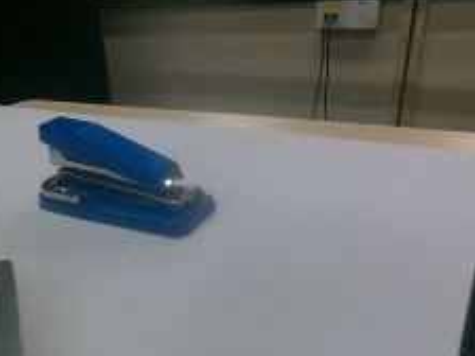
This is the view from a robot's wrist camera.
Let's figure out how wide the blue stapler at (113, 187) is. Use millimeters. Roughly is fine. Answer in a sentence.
The real width of the blue stapler at (113, 187) is roughly 58 mm.
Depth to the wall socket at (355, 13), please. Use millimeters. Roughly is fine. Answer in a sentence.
Seen from the camera, the wall socket at (355, 13) lies at a depth of 1294 mm.
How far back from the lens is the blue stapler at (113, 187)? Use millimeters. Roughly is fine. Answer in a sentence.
The blue stapler at (113, 187) appears at a camera distance of 320 mm.
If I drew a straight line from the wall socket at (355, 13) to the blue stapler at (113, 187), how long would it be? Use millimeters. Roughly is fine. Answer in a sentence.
Taking depth into account, the wall socket at (355, 13) and the blue stapler at (113, 187) are 1256 mm apart.
